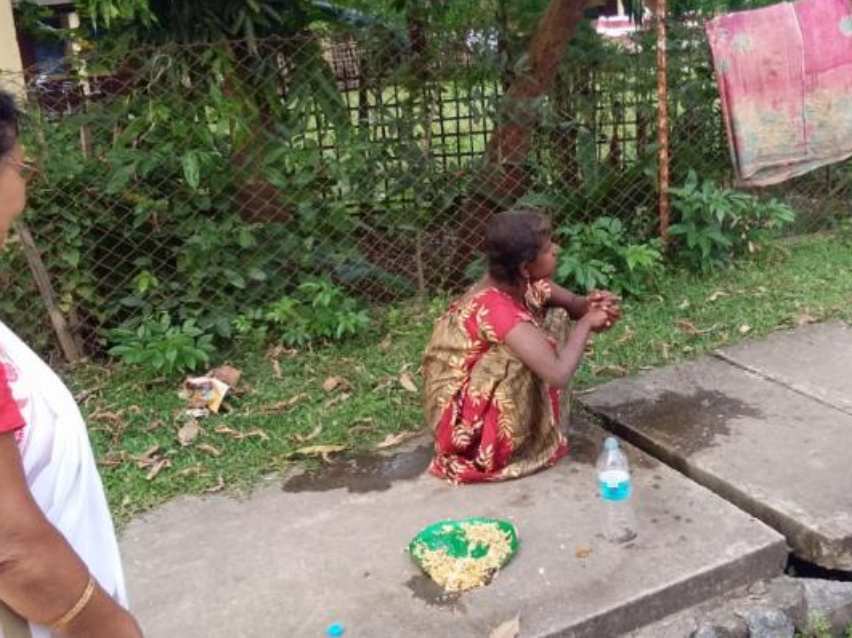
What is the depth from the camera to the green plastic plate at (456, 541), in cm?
289.8
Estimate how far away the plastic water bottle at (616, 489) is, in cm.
299.6
